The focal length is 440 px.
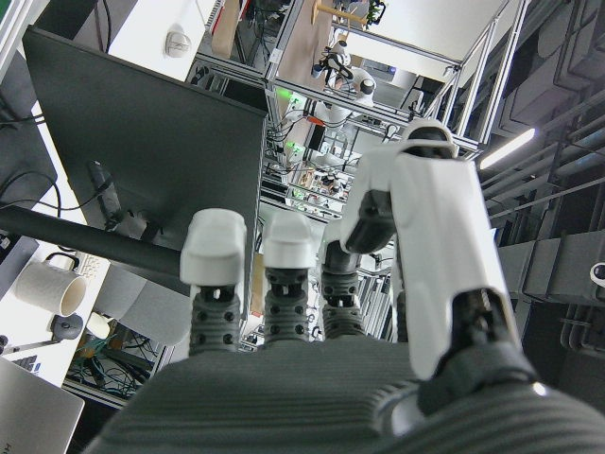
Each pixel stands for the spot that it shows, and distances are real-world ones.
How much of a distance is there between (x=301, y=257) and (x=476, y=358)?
0.384 ft

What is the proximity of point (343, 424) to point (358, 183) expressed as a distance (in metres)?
0.081

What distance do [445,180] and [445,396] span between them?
58 mm

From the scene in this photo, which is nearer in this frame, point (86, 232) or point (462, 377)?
point (462, 377)

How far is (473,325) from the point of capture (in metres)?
0.106

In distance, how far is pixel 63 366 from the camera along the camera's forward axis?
1.092m

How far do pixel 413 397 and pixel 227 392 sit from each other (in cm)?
7.4

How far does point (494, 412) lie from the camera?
12.7 centimetres

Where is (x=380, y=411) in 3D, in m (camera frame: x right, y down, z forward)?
(0.025, 0.060, 0.146)

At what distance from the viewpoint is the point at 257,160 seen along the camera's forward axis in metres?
0.525

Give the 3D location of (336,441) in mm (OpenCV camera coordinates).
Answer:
(10, 68, 142)

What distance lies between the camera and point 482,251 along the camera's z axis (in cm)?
10.7

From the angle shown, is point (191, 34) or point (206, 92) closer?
point (206, 92)

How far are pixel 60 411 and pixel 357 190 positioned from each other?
81.8 cm

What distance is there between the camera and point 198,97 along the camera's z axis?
485 mm

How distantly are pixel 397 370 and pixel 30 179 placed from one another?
769 millimetres

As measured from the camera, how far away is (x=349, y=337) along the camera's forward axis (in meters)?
0.216

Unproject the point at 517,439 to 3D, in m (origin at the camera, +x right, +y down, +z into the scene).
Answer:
(0.059, 0.058, 0.120)

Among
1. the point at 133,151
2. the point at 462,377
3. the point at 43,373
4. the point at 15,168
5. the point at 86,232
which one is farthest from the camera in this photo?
the point at 43,373

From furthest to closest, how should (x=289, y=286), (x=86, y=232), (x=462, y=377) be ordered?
(x=86, y=232) > (x=289, y=286) > (x=462, y=377)

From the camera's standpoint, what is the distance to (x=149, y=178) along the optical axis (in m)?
0.617

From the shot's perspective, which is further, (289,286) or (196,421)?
(289,286)

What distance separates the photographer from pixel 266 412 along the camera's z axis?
0.157 m
